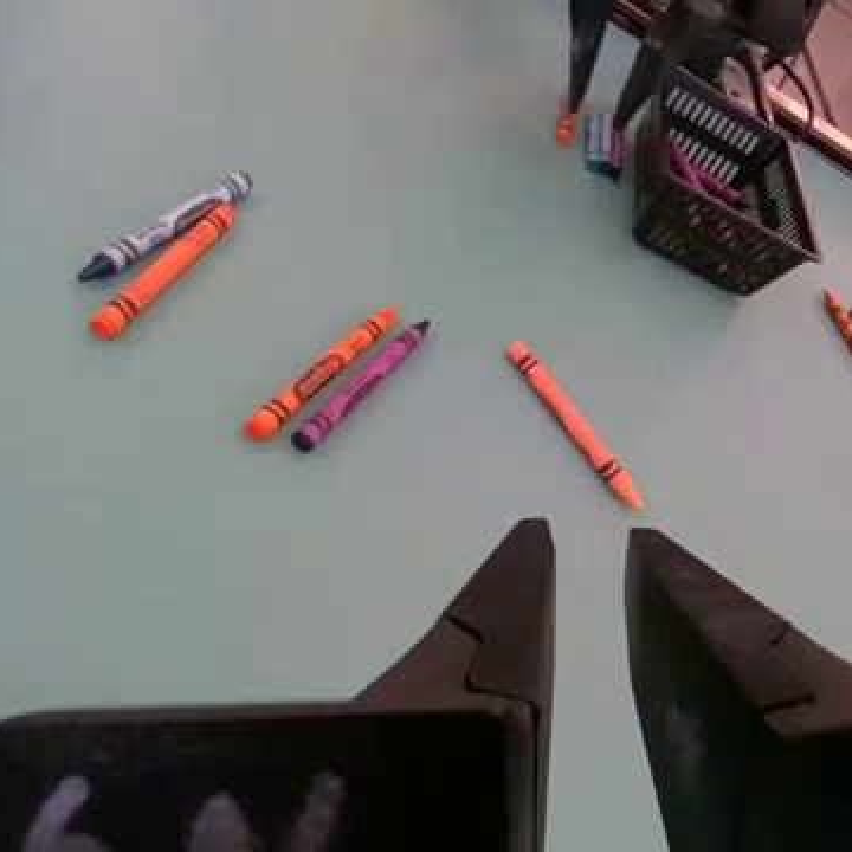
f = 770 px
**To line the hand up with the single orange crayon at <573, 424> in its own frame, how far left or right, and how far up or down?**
7 millimetres right and 58 millimetres down

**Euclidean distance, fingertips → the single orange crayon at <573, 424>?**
about 223 millimetres

